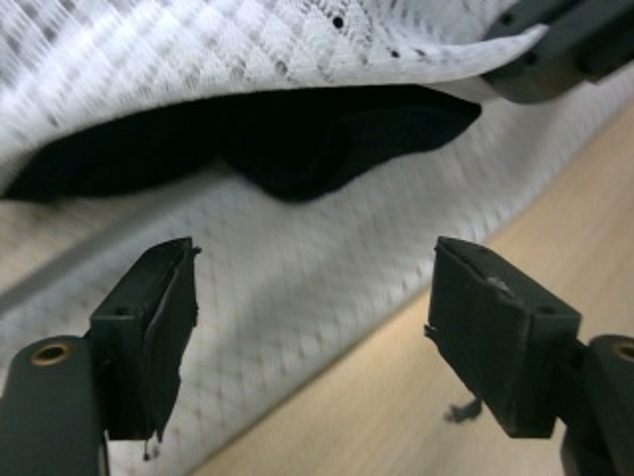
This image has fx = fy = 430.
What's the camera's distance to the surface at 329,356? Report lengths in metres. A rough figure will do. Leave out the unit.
0.13
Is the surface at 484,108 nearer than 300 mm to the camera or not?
yes
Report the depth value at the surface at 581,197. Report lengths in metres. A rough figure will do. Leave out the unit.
0.16
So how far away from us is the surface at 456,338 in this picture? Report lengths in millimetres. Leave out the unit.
88
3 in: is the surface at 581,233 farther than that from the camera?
yes
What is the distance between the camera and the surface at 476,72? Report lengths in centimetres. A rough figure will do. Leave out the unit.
11
